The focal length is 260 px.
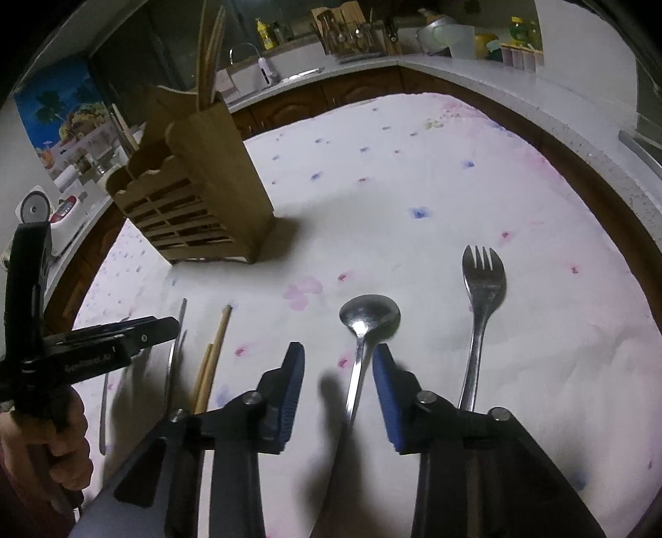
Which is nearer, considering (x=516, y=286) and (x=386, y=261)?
(x=516, y=286)

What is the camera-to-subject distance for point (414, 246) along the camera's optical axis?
0.174m

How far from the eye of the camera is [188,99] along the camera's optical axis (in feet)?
0.488

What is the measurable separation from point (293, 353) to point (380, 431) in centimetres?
5.9

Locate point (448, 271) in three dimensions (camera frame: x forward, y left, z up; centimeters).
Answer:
(15.4, -7.3, 0.8)

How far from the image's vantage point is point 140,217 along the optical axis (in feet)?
0.656

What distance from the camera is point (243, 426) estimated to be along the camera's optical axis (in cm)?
6.6

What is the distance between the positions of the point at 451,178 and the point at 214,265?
0.797 ft

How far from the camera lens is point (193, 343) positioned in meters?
0.179

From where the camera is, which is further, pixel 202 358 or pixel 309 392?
pixel 202 358

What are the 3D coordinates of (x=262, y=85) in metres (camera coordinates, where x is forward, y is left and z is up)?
(1.212, 0.467, 1.271)

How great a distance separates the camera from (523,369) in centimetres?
10.4

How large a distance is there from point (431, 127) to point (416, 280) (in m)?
0.263

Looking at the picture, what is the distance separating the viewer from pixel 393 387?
88 millimetres

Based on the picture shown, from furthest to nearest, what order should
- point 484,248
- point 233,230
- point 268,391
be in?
1. point 233,230
2. point 484,248
3. point 268,391

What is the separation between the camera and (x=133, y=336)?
13.3 cm

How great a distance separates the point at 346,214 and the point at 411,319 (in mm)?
115

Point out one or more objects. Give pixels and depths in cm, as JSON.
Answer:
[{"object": "spoon", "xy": [364, 327], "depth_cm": 14.7}]
